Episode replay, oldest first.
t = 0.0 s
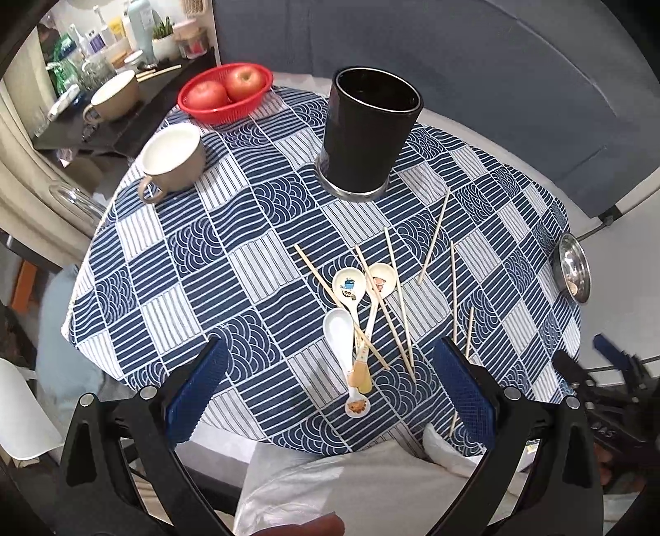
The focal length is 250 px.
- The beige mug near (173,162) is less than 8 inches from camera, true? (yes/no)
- no
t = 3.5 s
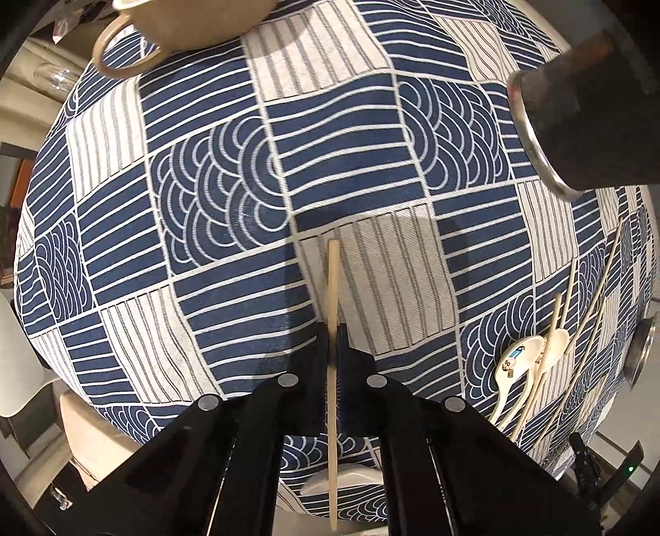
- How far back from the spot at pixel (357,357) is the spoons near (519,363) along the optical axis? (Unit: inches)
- roughly 1.6 inches
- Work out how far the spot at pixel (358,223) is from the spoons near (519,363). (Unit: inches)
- roughly 6.0 inches
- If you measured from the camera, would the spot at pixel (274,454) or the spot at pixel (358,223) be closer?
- the spot at pixel (274,454)
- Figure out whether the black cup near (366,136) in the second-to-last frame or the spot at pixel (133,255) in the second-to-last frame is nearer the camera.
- the black cup near (366,136) in the second-to-last frame
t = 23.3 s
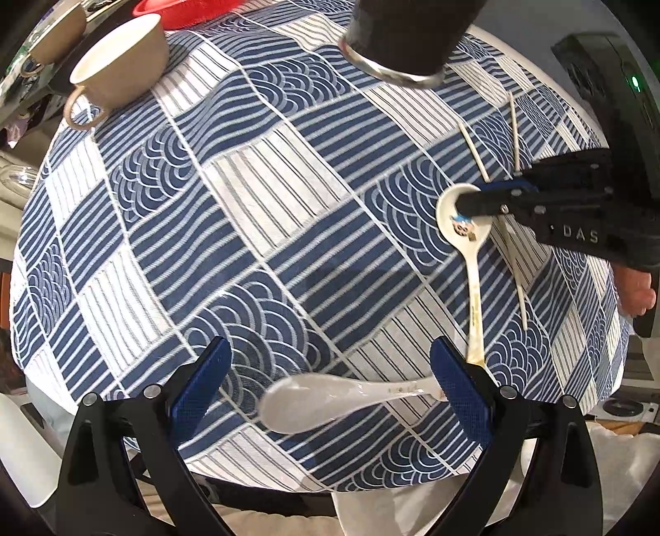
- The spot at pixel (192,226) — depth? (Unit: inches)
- roughly 5.7 inches
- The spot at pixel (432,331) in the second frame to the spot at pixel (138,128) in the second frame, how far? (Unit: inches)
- roughly 8.4 inches
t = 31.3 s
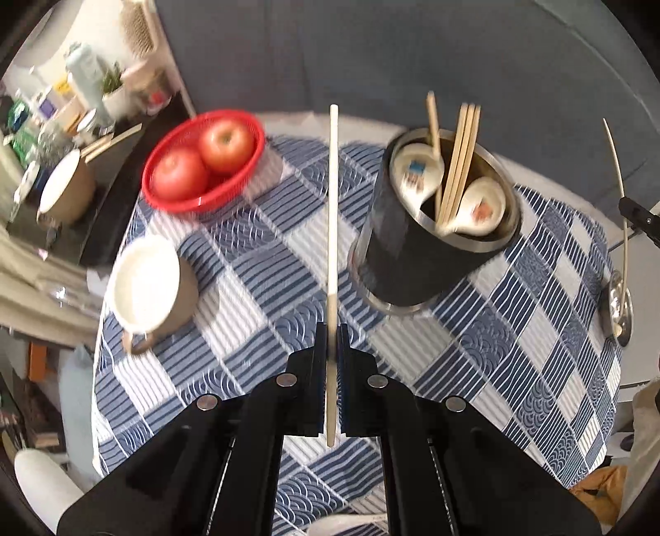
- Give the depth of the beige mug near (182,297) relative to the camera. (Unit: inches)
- roughly 8.6 inches
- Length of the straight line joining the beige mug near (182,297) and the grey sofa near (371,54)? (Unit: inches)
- roughly 15.1 inches
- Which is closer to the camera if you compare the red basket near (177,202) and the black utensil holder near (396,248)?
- the black utensil holder
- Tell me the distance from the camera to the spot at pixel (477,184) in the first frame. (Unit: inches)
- roughly 16.3 inches
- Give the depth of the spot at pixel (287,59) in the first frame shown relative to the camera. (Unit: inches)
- roughly 16.4 inches
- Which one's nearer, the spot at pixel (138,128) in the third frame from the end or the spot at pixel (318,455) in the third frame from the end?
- the spot at pixel (138,128) in the third frame from the end
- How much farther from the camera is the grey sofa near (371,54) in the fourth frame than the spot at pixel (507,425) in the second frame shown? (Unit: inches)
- 4.0 inches
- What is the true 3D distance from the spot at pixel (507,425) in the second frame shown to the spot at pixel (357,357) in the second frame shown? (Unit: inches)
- roughly 7.6 inches
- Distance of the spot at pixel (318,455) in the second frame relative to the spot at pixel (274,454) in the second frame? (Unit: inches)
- roughly 4.7 inches
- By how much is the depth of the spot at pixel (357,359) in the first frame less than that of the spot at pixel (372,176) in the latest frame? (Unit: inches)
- 2.2 inches
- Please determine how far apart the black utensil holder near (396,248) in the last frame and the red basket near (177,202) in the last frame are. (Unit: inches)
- roughly 10.4 inches
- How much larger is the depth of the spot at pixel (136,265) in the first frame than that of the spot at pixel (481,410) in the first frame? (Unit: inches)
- roughly 8.8 inches
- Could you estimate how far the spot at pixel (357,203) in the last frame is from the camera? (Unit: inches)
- roughly 12.7 inches
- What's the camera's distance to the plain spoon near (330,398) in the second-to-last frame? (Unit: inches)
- roughly 5.2 inches
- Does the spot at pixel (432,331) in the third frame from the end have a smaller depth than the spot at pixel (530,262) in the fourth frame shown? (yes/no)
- yes
